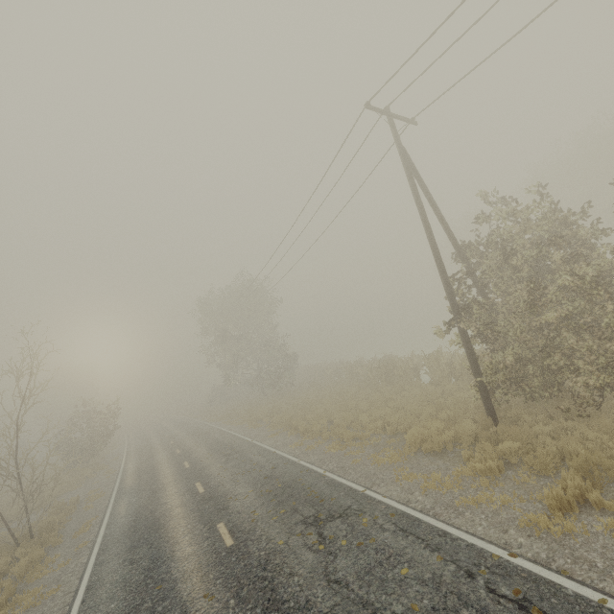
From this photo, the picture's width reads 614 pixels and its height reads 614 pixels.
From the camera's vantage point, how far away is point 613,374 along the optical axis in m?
7.68

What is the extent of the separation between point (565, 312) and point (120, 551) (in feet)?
49.0

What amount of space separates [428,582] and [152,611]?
5.78 meters

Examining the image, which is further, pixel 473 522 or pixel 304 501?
pixel 304 501

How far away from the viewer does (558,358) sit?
343 inches

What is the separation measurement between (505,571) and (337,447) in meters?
8.28

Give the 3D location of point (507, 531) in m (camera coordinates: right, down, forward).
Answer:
(3.86, 4.31, 5.90)

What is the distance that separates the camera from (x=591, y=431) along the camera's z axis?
764 centimetres

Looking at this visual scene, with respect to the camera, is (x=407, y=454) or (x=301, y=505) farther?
(x=407, y=454)

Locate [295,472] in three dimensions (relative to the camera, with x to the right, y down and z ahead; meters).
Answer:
(-0.41, 6.16, 11.42)

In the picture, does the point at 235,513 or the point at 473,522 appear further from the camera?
the point at 235,513

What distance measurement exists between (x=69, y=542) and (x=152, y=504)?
10.9ft

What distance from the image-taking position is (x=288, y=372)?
34.0 metres

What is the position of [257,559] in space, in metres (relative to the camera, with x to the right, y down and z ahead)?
(-1.13, 5.77, 7.00)

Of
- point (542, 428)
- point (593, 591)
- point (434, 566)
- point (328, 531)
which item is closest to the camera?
point (593, 591)

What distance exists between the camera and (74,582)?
9.07m

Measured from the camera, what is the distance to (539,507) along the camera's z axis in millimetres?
6234

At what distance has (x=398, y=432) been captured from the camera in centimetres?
1305

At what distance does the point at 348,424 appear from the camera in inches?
620

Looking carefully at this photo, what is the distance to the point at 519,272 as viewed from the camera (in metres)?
10.2

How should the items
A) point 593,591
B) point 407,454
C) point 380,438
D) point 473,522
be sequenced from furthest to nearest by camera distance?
point 380,438, point 407,454, point 473,522, point 593,591
